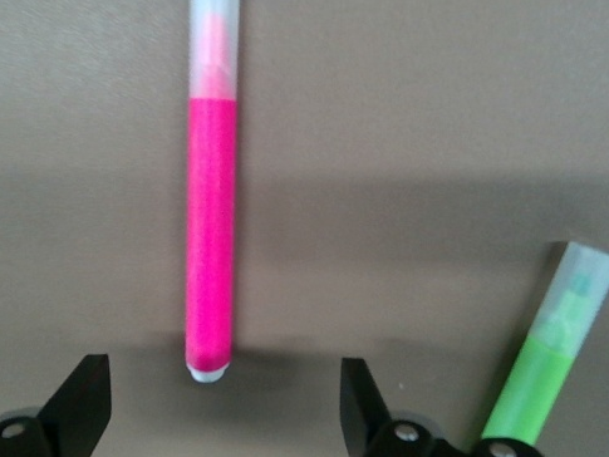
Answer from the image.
Moving the green pen at [587, 273] the greatest distance sideways to touch a side border, which border, left or right, would it touch?
Left.
Does a leftward nudge carry the green pen at [587, 273] away from the centre or toward the centre of the image?
Toward the centre.
